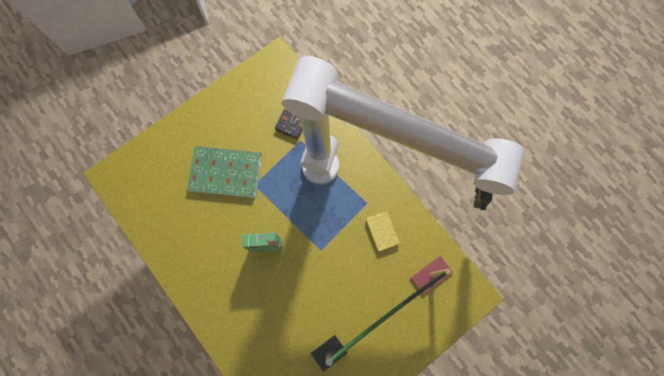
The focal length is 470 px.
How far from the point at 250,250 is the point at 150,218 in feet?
1.208

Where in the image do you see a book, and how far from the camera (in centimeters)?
[225,172], 152.1 centimeters

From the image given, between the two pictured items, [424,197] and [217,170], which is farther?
[424,197]

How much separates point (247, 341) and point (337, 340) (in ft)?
0.908

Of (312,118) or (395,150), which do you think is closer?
(312,118)

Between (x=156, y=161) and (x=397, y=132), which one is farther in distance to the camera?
(x=156, y=161)

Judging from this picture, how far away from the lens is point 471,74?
8.058 ft

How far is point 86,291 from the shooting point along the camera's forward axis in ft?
7.193

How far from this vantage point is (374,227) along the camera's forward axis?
4.874 ft

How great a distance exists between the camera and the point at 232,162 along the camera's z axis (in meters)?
1.529

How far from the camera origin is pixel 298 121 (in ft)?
5.133

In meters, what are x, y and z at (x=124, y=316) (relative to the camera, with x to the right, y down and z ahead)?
(-0.964, 0.596, 2.168)

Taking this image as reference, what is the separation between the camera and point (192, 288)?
57.70 inches

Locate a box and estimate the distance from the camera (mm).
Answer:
(262, 242), 1320 mm

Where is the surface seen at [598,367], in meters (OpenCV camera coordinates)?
(1.218, 0.821, 2.129)

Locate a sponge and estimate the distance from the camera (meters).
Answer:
(382, 231), 1.483 meters

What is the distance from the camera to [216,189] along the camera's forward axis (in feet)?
4.947

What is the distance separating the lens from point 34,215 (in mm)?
2272

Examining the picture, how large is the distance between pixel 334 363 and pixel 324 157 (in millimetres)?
619

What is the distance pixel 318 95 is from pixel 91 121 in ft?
6.199
